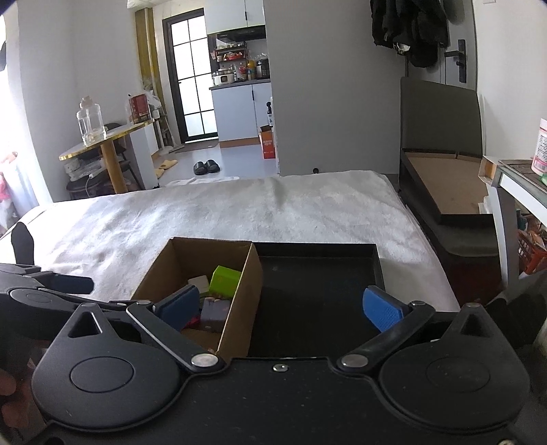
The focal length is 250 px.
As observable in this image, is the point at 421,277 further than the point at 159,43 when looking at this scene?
No

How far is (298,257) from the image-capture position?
480 mm

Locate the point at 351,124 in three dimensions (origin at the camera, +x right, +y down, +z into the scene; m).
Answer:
(0.476, -0.667, 1.548)

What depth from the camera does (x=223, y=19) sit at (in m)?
2.10

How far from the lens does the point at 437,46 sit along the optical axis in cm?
84.6

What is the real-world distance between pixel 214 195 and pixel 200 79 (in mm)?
2798

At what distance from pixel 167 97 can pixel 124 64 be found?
141.6 cm

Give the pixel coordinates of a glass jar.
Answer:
(91, 122)

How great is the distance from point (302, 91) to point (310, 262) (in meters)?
1.35

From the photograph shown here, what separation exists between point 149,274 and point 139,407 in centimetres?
34.7

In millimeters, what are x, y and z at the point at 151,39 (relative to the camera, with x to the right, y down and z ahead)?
(-1670, -2398, 2331)

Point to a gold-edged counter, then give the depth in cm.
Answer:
(113, 137), 84.2 cm

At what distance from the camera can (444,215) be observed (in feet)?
1.71

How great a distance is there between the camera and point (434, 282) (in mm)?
382

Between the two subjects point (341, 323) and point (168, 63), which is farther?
point (168, 63)

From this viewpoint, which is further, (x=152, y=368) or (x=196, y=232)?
(x=196, y=232)

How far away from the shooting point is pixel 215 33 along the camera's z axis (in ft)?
7.23

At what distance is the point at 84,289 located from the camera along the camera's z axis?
7.38 inches

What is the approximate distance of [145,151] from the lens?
5.967 feet

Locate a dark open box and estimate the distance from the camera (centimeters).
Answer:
[444, 185], 63.8 centimeters
